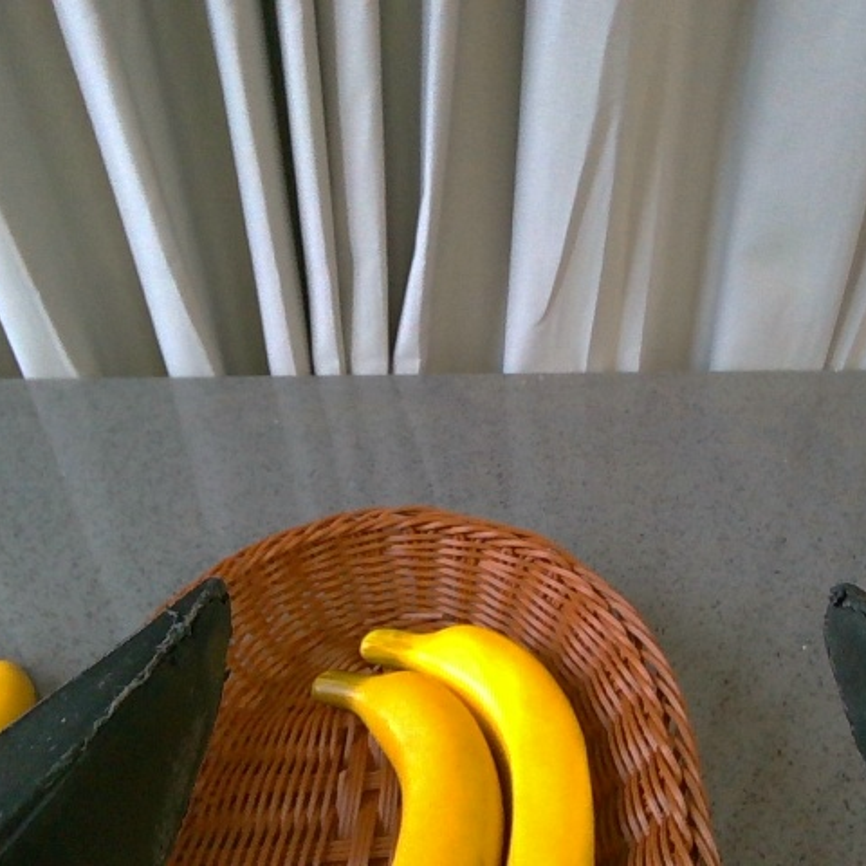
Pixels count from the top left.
### In gripper-forward terms, how far away is the basket at 294,785 from the tips? Roughly is fine. Use a full sentence.
Measured along the approach axis, the fingertips are short of the basket at 294,785 by 5 inches.

### How far does the basket at 294,785 sit to either side of the jaws? Roughly is fine. Use a full sentence.
The lateral move that lines the hand up with the basket at 294,785 is 3 inches left.

